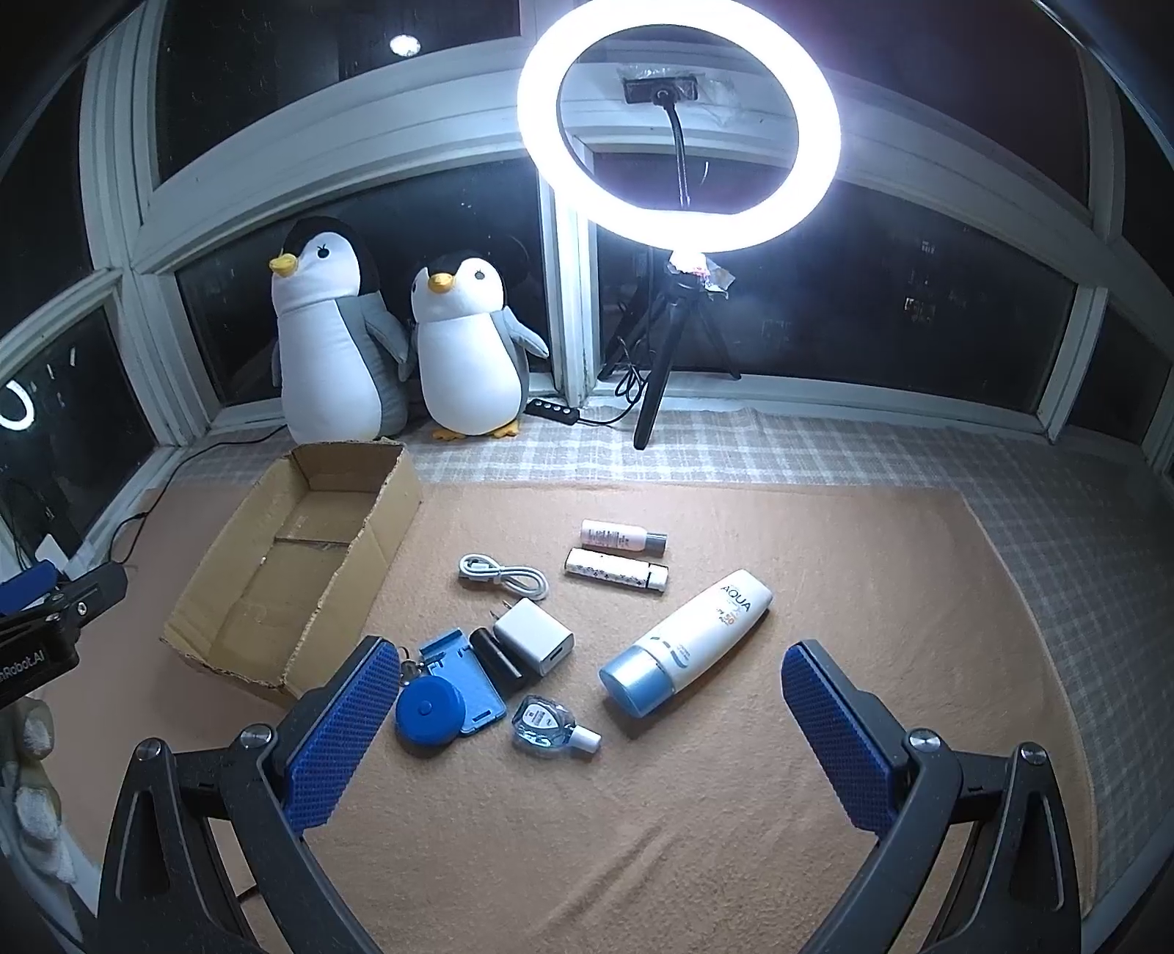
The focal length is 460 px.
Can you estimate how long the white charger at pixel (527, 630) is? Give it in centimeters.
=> 5
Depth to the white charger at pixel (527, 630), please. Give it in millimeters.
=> 303
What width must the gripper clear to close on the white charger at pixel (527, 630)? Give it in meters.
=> 0.04
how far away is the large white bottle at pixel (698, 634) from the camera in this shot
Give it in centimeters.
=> 29
